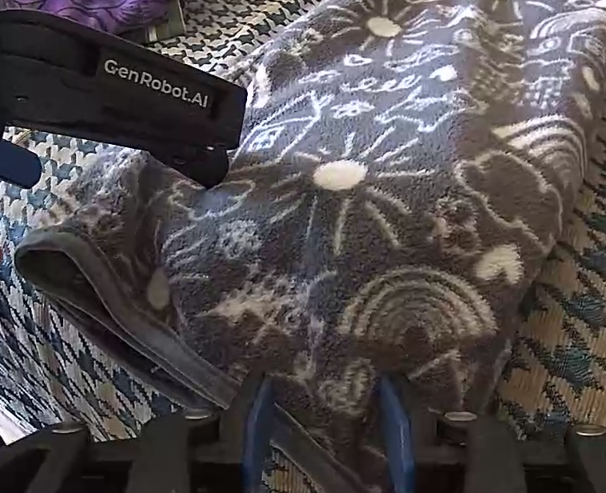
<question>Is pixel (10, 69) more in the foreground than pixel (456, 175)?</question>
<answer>Yep</answer>
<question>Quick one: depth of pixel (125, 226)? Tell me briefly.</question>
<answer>Close to 21.3 cm.</answer>
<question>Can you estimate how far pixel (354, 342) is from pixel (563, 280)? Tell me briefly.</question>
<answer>8.3 cm or so.</answer>
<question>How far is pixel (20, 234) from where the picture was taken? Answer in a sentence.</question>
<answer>That's 28.4 cm.</answer>
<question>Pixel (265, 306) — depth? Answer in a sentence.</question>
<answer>I'd estimate 17.8 cm.</answer>
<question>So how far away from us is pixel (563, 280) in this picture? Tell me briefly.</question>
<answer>Close to 19.3 cm.</answer>
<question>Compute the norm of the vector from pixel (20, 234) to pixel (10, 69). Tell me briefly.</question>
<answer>Approximately 16.3 cm.</answer>
